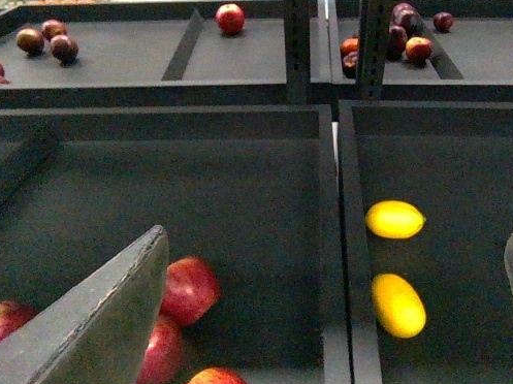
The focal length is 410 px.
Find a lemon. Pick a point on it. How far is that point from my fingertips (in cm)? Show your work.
Where the fingertips would meet: pixel (335, 244), depth ≈ 10.0 cm
Lemon: pixel (397, 301), depth ≈ 49.2 cm
Forward = object depth - fingertip depth = 49.2 - 10.0 = 39.2 cm
Right of the fingertips ≈ 10.6 cm
Down from the fingertips ≈ 15.8 cm
Straight-line distance = sqrt(forward^2 + right^2 + down^2) = sqrt(39.2^2 + 10.6^2 + 15.8^2) = 43.6 cm
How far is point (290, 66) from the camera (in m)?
0.850
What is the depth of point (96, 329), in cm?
7.0
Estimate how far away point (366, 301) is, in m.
0.467
